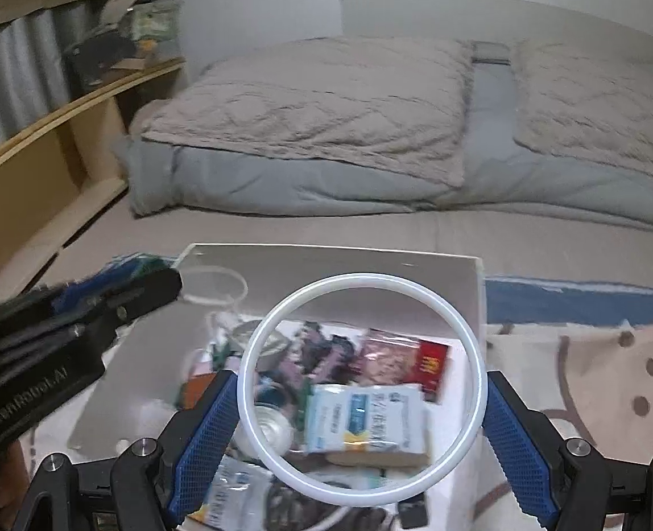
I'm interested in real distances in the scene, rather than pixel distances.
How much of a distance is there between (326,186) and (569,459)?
2.009ft

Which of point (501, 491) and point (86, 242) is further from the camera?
point (86, 242)

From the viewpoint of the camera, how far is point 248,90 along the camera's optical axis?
677 millimetres

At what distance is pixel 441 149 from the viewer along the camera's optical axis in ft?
1.89

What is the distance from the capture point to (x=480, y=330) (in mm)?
227

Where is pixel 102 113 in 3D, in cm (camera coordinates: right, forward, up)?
(-65.1, 78.6, 43.6)

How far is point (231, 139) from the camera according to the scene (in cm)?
66.4

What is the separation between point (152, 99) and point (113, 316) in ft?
4.18

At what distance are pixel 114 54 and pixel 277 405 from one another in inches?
43.39

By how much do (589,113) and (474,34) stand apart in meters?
0.42

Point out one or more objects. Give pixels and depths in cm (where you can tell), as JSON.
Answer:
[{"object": "bed", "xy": [471, 175], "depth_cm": 57.1}, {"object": "mat", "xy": [642, 363], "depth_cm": 26.2}, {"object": "ring", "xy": [360, 389]}, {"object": "tape roll", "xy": [269, 429]}]

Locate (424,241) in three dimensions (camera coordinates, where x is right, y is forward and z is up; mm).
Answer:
(157, 549, 39)

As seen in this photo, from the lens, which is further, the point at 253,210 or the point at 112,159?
the point at 112,159

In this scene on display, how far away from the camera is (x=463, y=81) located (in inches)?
25.47

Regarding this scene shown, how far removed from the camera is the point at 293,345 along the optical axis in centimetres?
34.2

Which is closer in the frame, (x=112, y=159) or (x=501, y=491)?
(x=501, y=491)

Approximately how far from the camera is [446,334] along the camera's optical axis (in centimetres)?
34.1

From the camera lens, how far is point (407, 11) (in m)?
0.74
